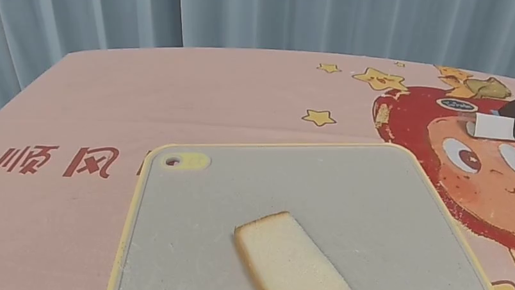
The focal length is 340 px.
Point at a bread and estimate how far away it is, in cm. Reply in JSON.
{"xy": [296, 280], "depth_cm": 19.9}
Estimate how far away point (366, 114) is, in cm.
39.6
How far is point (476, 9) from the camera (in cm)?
89.2
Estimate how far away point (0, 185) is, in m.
0.268
